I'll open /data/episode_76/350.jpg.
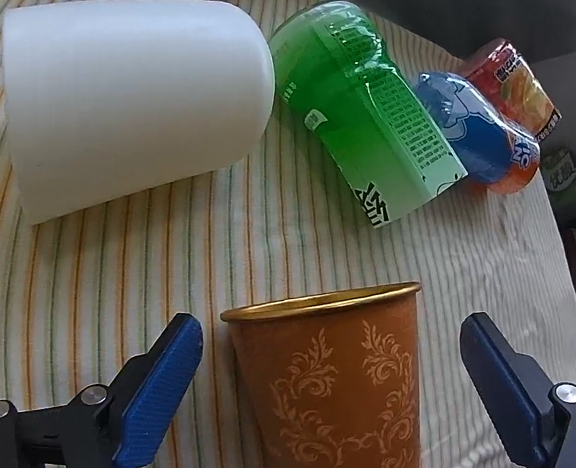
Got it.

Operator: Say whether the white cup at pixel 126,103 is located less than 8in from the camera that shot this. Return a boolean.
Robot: true
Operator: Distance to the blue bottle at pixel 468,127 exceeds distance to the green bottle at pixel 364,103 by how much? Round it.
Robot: 2in
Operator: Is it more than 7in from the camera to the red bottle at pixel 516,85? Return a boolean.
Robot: true
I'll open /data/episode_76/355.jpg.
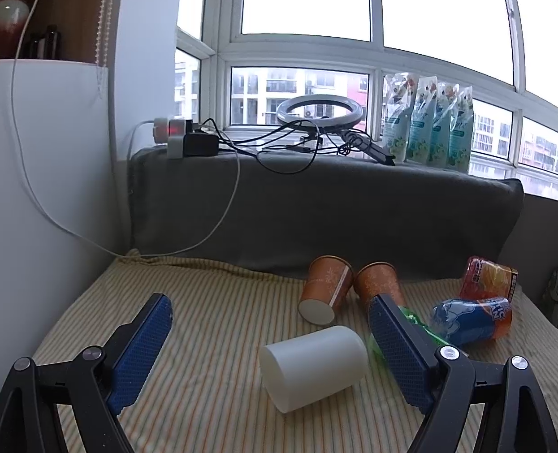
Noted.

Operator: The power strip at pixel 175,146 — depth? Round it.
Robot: 18in
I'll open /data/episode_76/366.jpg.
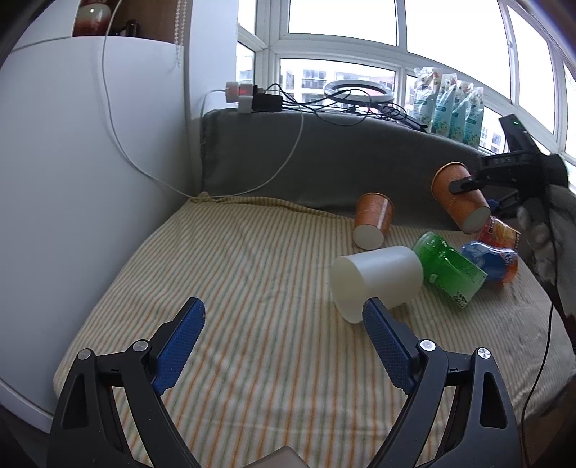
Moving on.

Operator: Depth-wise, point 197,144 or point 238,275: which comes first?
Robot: point 238,275
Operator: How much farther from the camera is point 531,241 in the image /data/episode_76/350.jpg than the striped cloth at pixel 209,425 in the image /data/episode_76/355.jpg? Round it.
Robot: 4in
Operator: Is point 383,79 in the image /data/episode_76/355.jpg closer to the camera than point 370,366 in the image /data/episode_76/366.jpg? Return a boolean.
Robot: false
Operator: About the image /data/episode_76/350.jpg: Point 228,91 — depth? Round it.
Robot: 5in
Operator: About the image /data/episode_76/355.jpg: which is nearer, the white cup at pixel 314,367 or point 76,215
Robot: the white cup at pixel 314,367
